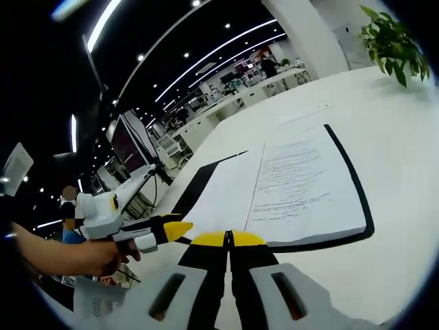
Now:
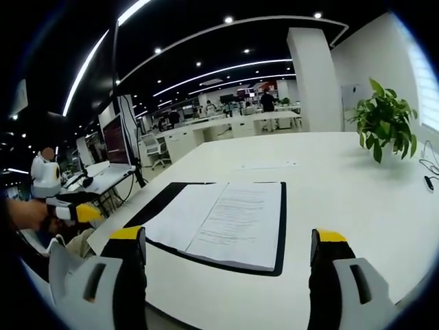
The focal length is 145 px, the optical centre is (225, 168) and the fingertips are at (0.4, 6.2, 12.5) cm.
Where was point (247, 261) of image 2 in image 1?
[329, 229]
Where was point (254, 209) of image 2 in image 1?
[309, 161]
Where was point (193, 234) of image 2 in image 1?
[246, 215]
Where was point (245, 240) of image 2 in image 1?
[317, 201]
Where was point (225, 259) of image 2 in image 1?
[299, 237]
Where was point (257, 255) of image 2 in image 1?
[341, 215]
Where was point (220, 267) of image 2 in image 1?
[296, 249]
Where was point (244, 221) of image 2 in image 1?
[304, 177]
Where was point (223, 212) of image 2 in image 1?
[273, 175]
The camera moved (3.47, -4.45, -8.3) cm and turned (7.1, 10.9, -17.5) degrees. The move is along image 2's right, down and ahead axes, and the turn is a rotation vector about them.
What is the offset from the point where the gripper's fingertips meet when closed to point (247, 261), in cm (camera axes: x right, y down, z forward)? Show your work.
Match in image 1: (329, 229)
Lens distortion: too large to triangulate
Depth by eye ≈ 22.3 cm
Right of the camera ≈ 4.1 cm
Down from the camera ≈ 16.7 cm
From the fingertips = (right, down, depth) - fingertips = (4.1, 16.7, 22.3) - (0.4, 6.2, 12.5) = (3.7, 10.5, 9.8) cm
Between the fingers? no
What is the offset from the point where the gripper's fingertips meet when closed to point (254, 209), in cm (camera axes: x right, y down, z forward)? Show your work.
Match in image 1: (309, 161)
Lens distortion: too large to triangulate
Depth by eye ≈ 35.9 cm
Right of the camera ≈ 7.5 cm
Down from the camera ≈ 10.4 cm
From the fingertips = (right, down, depth) - fingertips = (7.5, 10.4, 35.9) - (0.4, 6.2, 12.5) = (7.1, 4.2, 23.4) cm
Between the fingers? no
